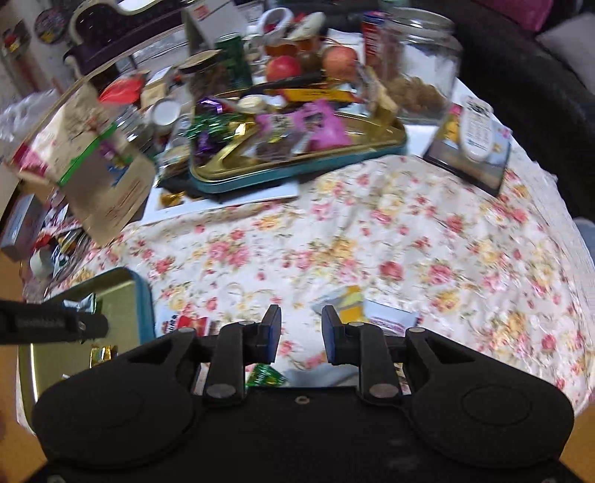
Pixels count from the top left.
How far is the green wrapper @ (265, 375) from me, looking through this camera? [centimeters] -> 23.0
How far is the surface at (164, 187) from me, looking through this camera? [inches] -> 14.4
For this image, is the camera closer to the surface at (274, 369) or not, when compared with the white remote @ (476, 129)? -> yes
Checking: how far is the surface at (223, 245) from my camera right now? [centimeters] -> 31.5
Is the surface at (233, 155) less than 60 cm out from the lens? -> yes
